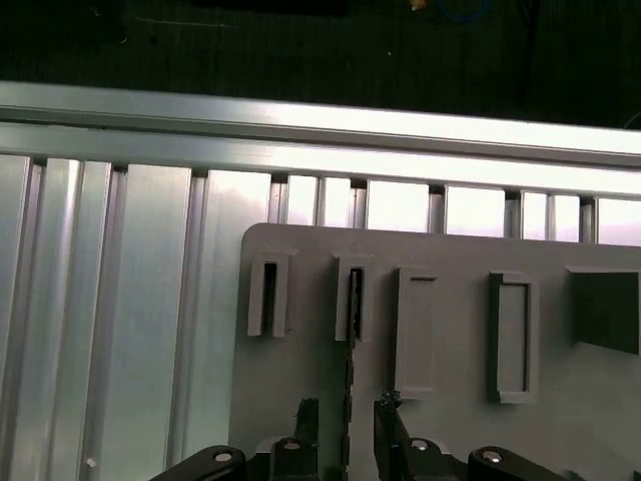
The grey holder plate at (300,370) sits 18.5 cm from the camera.
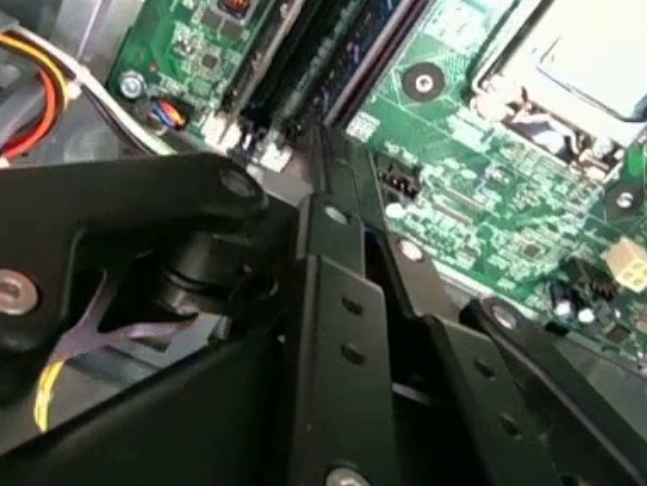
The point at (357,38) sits 18.4 cm from the camera.
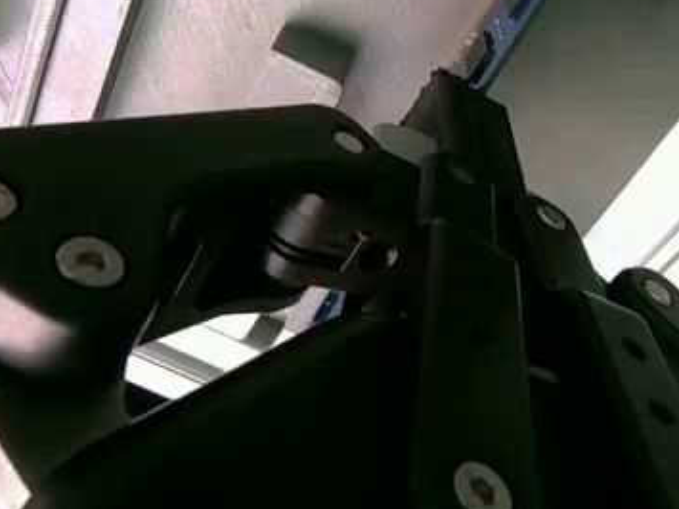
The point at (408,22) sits 16.0 cm from the camera.
